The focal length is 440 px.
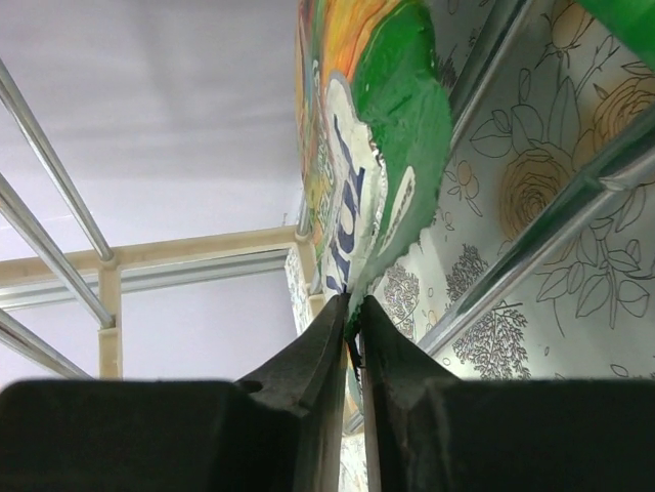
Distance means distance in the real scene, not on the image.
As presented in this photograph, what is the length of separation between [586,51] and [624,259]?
5.5 centimetres

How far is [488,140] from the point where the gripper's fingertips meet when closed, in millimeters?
78

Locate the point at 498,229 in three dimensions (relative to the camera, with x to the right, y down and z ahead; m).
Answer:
(0.063, -0.006, 0.159)

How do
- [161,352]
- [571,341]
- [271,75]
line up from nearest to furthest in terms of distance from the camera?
[571,341] → [271,75] → [161,352]

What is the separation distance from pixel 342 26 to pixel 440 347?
0.15m

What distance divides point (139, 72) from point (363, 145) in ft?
0.96

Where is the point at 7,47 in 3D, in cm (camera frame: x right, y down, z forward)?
(-20.9, -13.0, 30.2)

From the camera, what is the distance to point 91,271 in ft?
1.19

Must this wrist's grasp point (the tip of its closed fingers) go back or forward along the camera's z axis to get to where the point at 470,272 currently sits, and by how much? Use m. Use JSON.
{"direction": "forward", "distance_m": 0.034}

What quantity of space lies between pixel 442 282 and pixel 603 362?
0.09m

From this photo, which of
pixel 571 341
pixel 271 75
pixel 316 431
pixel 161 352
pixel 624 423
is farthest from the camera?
pixel 161 352

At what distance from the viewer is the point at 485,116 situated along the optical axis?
0.521 feet

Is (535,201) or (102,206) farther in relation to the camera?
(102,206)

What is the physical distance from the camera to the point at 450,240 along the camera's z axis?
19.5 cm

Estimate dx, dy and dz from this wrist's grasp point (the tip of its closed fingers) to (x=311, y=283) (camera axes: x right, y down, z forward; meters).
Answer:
(-0.022, 0.013, 0.242)

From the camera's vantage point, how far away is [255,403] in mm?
40

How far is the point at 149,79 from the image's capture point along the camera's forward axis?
0.35 meters

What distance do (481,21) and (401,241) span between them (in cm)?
9.9

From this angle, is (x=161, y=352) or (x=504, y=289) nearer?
(x=504, y=289)

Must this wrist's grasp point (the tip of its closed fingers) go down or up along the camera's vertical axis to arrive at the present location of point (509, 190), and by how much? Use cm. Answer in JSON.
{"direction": "up", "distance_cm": 4.0}

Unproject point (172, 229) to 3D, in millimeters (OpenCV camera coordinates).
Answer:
(-202, -22, 594)

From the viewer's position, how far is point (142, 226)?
1.866 ft

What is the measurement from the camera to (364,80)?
11.1cm

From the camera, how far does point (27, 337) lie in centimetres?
19.7

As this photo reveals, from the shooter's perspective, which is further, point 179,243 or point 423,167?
point 179,243

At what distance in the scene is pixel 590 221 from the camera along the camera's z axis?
0.389 ft

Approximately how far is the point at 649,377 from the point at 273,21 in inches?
12.30
